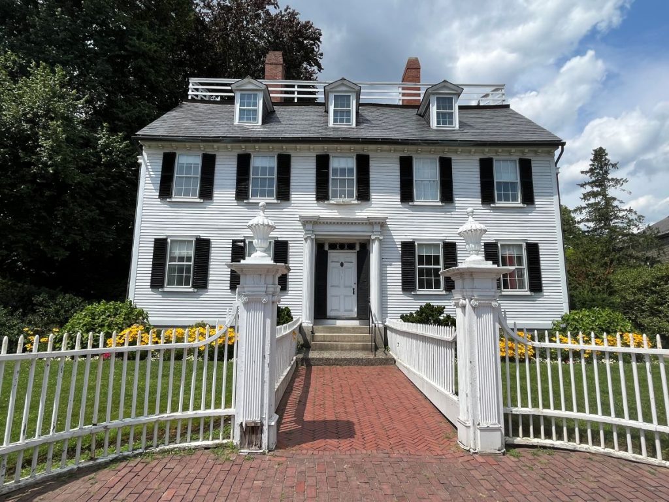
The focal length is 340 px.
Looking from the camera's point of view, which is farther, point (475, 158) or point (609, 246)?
point (609, 246)

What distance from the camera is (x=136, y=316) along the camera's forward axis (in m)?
10.1

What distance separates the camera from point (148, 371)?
379 centimetres

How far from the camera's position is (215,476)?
332 centimetres

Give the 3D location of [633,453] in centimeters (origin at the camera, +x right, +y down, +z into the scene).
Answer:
(324, 220, 373)

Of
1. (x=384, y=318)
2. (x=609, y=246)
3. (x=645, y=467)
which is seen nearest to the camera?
(x=645, y=467)

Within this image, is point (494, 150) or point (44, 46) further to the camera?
point (44, 46)

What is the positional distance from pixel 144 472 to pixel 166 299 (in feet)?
30.0

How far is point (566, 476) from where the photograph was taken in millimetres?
3391

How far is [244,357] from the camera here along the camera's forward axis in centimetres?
395

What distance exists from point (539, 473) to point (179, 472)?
3.59 m

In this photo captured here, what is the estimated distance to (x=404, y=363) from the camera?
7.93m

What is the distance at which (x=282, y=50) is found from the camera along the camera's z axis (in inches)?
894

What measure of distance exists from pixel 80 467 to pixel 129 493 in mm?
833

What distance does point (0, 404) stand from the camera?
510cm

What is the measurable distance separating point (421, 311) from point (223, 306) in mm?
6579

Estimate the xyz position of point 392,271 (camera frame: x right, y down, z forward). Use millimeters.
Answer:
(2041, 718, 12000)

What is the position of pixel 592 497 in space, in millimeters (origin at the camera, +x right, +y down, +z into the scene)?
(2275, 2171, 3035)

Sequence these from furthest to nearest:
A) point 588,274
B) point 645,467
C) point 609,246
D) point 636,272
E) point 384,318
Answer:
point 609,246 > point 588,274 > point 636,272 > point 384,318 > point 645,467

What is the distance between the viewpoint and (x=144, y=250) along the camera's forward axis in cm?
1195

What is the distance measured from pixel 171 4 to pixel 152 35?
409cm

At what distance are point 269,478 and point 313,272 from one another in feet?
28.3

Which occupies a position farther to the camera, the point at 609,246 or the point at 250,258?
the point at 609,246
